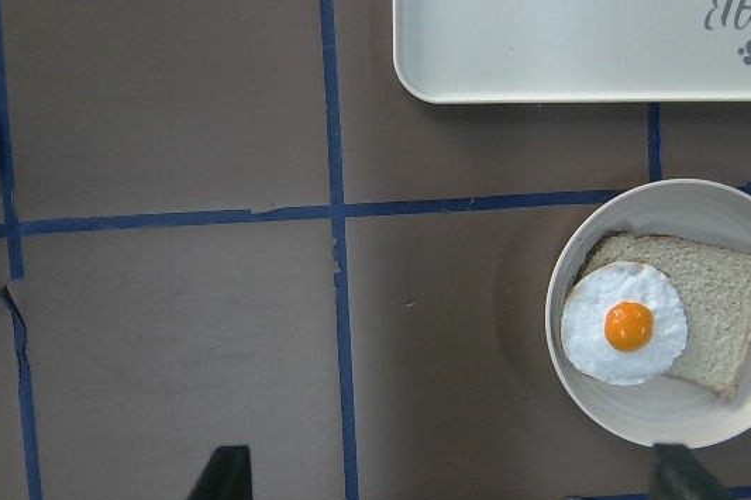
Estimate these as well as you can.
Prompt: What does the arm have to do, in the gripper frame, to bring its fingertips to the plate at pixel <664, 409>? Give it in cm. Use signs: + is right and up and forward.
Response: (+19.3, -11.6, +32.5)

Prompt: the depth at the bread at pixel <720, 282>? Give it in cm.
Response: 48.1

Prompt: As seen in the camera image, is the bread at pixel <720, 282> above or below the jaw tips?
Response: above

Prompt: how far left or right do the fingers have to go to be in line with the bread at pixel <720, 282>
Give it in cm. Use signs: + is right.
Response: +22.8

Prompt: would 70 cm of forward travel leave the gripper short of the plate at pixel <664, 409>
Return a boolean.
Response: false

